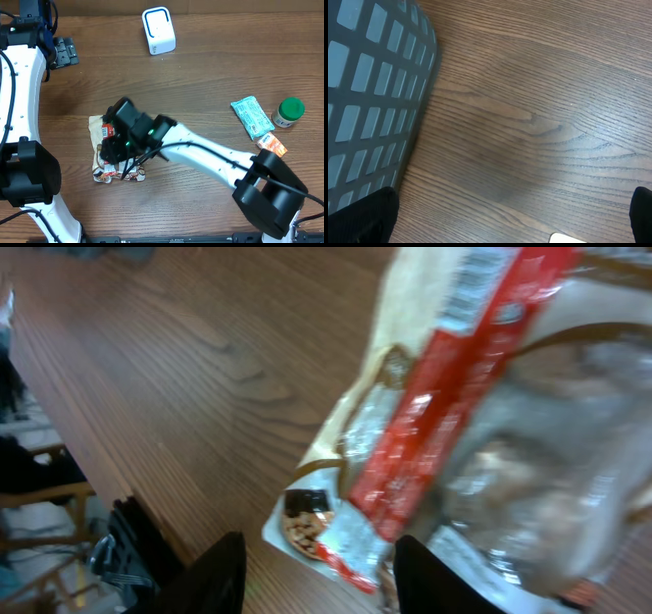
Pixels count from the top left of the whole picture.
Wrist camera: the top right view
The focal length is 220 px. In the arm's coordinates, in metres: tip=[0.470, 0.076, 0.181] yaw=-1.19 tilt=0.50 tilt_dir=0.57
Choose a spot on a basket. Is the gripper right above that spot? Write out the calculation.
Basket: at (354, 101)
Spot straight below the gripper: (525, 154)
Offset right in the image ≈ -0.112 m
Offset up in the image ≈ 0.049 m
Image right, in the arm's axes = (cos(yaw), sin(yaw)) = (cos(-1.19), sin(-1.19)) = (0.372, -0.928)
Image up, in the arm's axes = (-sin(yaw), cos(yaw)) = (0.928, 0.372)
Move = offset right × image right + offset up × image up = -0.112 × (0.372, -0.928) + 0.049 × (0.928, 0.372) = (0.004, 0.122) m
Goal = tip + move = (0.470, 0.076) + (0.004, 0.122) = (0.474, 0.198) m
Distance to move = √(0.004² + 0.122²) = 0.122 m
Lined up (within 0.02 m)? 0.122 ≥ 0.02, so no
